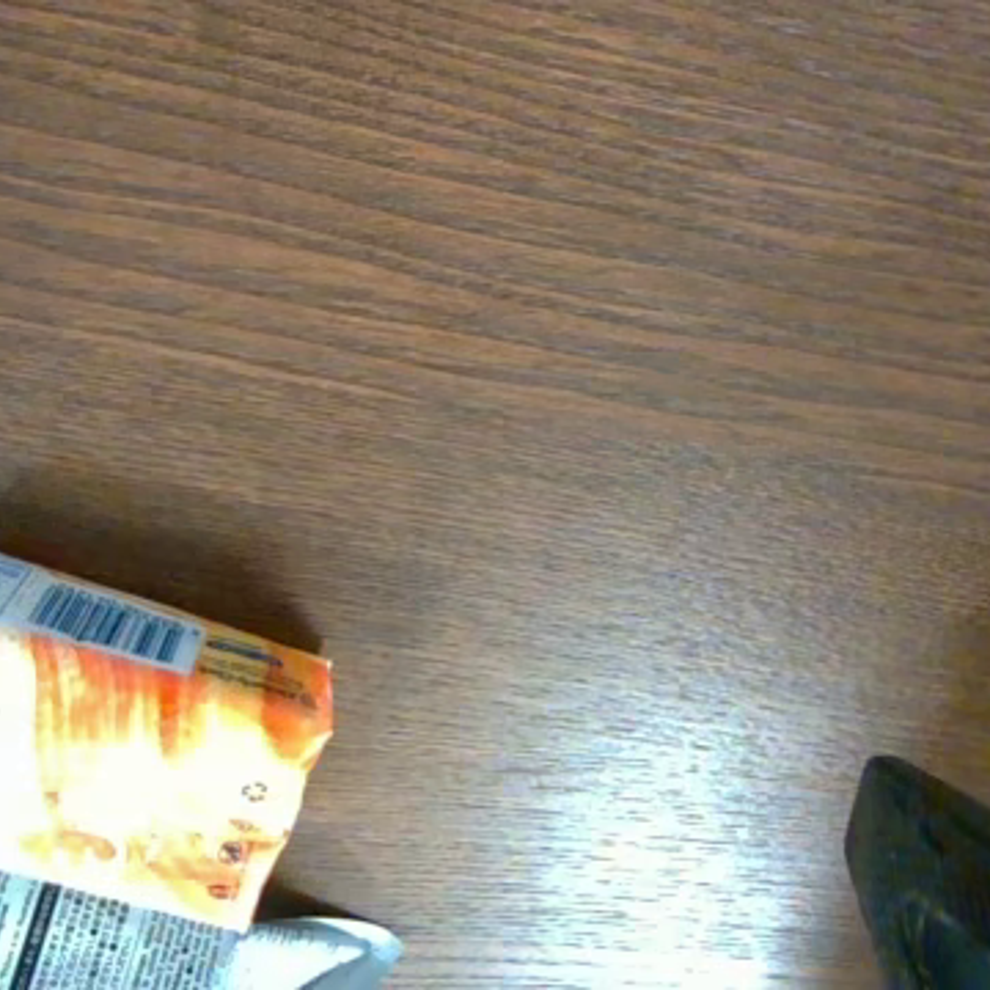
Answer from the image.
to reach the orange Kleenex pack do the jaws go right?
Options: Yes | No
No
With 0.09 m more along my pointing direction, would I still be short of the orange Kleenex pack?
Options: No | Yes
No
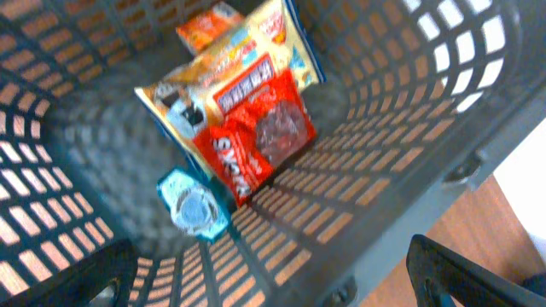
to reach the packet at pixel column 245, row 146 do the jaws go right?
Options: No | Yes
No
